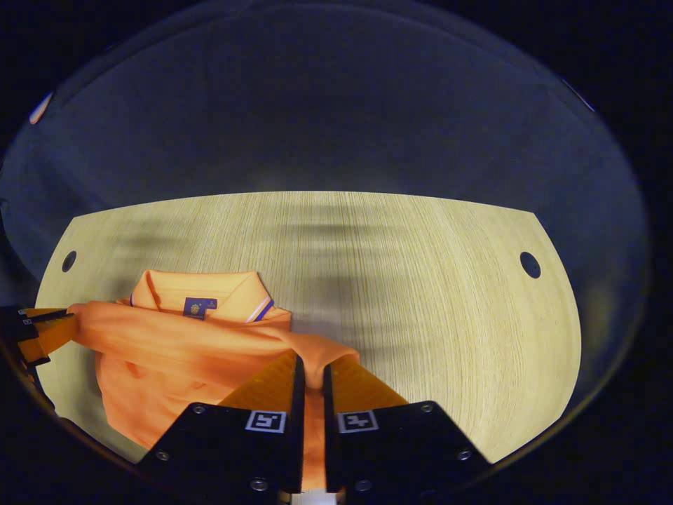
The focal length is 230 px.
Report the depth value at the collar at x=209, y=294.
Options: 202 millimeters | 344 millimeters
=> 202 millimeters
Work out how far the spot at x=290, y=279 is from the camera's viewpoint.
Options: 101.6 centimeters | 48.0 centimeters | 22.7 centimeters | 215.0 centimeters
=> 22.7 centimeters
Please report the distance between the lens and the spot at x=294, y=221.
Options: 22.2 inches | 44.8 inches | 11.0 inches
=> 11.0 inches
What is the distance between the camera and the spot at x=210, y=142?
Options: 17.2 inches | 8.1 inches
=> 8.1 inches
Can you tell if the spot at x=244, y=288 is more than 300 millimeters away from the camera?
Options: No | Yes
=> No
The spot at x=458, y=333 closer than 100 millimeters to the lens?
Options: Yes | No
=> No
